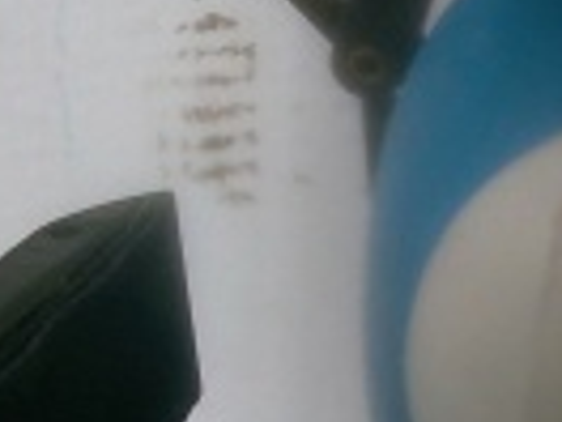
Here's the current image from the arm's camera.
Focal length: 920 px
What is the true 3D distance from the spot at (x=117, y=360) to the spot at (x=338, y=249)? Roughly is fine.
=> The distance separating the spot at (x=117, y=360) and the spot at (x=338, y=249) is roughly 26 cm.
What is the true 3D distance from the spot at (x=542, y=304) to the spot at (x=159, y=117)? Roughly is fine.
=> The distance separating the spot at (x=542, y=304) and the spot at (x=159, y=117) is roughly 33 cm.
What is the true 3D distance from the spot at (x=227, y=411) to the spot at (x=317, y=257)? Roughly is fine.
=> The distance separating the spot at (x=227, y=411) and the spot at (x=317, y=257) is roughly 7 cm.
the depth at the spot at (x=117, y=360)? Roughly is fine.
=> The z-distance from the camera to the spot at (x=117, y=360) is 10 cm.
Compute the depth of the spot at (x=329, y=189) in camera coordinates. Roughly is fine.
=> Looking through the camera, the spot at (x=329, y=189) is about 35 cm away.
